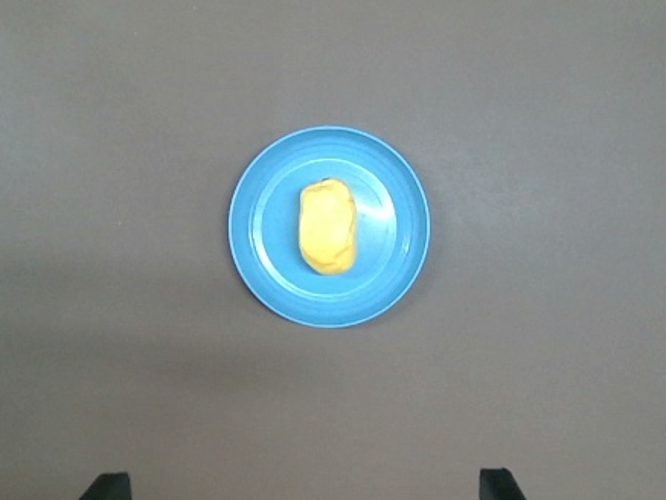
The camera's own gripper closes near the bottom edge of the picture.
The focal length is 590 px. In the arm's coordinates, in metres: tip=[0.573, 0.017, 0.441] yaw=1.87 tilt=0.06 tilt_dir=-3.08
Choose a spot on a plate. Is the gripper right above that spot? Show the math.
Plate: at (302, 294)
Going straight down, the gripper lands at: (324, 301)
Offset right in the picture ≈ -0.022 m
Offset up in the picture ≈ 0.007 m
Picture right, in the arm's axes = (cos(yaw), sin(yaw)) = (cos(1.87), sin(1.87)) = (-0.295, 0.956)
Picture up, in the arm's axes = (-sin(yaw), cos(yaw)) = (-0.956, -0.295)
Move = offset right × picture right + offset up × picture up = -0.022 × (-0.295, 0.956) + 0.007 × (-0.956, -0.295) = (0.000, -0.023) m
Goal = tip + move = (0.573, 0.017) + (0.000, -0.023) = (0.573, -0.006) m
Length of the move = √(0.000² + (-0.023)²) = 0.023 m
Lined up (within 0.02 m)? 0.023 ≥ 0.02, so no
